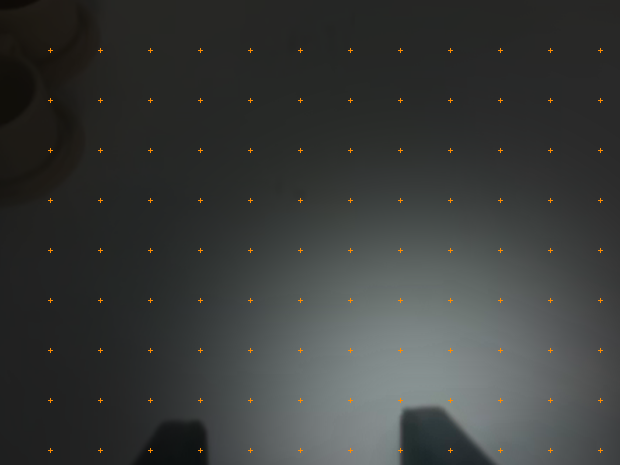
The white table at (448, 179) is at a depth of 39 cm.
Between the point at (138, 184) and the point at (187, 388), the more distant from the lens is the point at (138, 184).
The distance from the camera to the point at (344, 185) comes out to 39 cm.
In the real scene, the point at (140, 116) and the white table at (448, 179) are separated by 18 cm, point to point.
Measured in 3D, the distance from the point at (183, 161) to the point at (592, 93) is 24 cm.
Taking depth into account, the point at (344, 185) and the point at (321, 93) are 7 cm apart.
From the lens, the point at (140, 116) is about 40 cm away.
